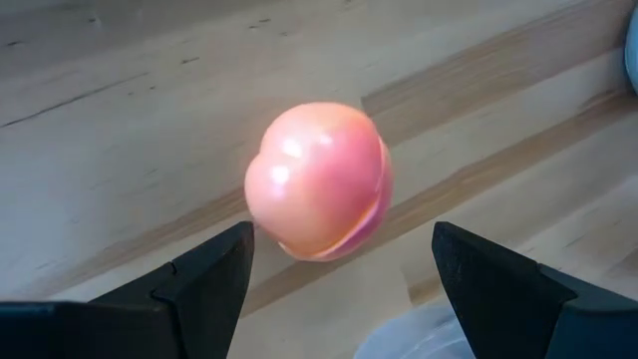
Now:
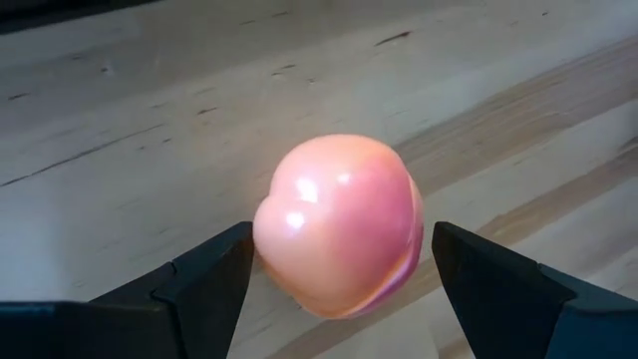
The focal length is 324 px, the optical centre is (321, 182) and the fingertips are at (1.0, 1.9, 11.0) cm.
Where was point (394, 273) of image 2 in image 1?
[364, 217]
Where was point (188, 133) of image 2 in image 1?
[172, 81]
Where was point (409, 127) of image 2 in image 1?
[378, 80]
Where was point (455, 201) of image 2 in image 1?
[421, 151]
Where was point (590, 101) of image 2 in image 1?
[555, 58]
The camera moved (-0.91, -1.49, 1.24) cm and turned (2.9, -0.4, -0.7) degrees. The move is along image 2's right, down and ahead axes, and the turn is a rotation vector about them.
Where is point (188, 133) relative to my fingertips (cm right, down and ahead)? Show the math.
In image 1: (172, 81)
Lens distortion: small
With the camera's turn undone = (172, 81) rotated by (-2.9, 0.4, 0.7) degrees = (178, 97)
Parallax in y = 97 − 133 = -36 px
Pixels from centre = 97 − 182 = -85 px
Depth = (focal length × move down − pixels from centre × move ahead) / parallax = (324 × (-1.49) − (-85) × 1.24) / (-36) = (-482.76 − (-105.4)) / (-36) = -377.36 / (-36) = 10.5 cm
Right of the camera = (x − centre x) × depth / focal length = (188 − 321) × 10.5 / 324 = -4.3 cm
Down from the camera = (y − centre y) × depth / focal length = (133 − 182) × 10.5 / 324 = -1.6 cm
From the fingertips = (right, down, depth) − fingertips = (-4.3, -1.6, 10.5) − (1.0, 1.9, 11.0) = (-5.3, -3.5, -0.5) cm
Is that point where the fingertips would close? no
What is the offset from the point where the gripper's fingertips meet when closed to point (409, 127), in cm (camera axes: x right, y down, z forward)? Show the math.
In image 1: (378, 80)
Lens distortion: small
With the camera's turn undone = (378, 80) rotated by (-2.9, 0.4, 0.7) degrees = (381, 98)
Parallax in y = 98 − 127 = -29 px
Pixels from centre = 98 − 182 = -84 px
Depth = (focal length × move down − pixels from centre × move ahead) / parallax = (324 × (-1.49) − (-84) × 1.24) / (-29) = (-482.76 − (-104.16)) / (-29) = -378.6 / (-29) = 13.1 cm
Right of the camera = (x − centre x) × depth / focal length = (409 − 321) × 13.1 / 324 = 3.6 cm
Down from the camera = (y − centre y) × depth / focal length = (127 − 182) × 13.1 / 324 = -2.2 cm
From the fingertips = (right, down, depth) − fingertips = (3.6, -2.2, 13.1) − (1.0, 1.9, 11.0) = (2.6, -4.1, 2.1) cm
Is that point where the fingertips would close? no
